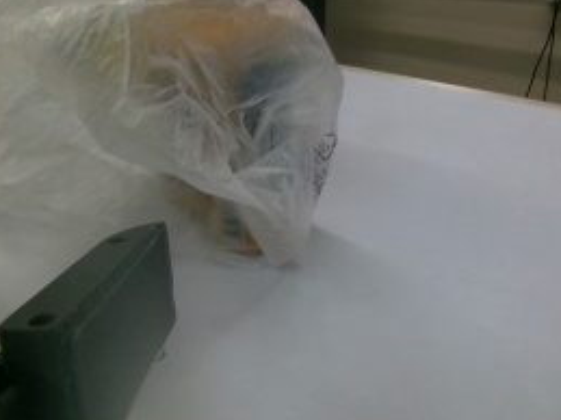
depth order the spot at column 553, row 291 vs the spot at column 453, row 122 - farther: the spot at column 453, row 122
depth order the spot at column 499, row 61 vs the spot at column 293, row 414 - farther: the spot at column 499, row 61
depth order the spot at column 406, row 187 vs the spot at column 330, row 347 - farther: the spot at column 406, row 187
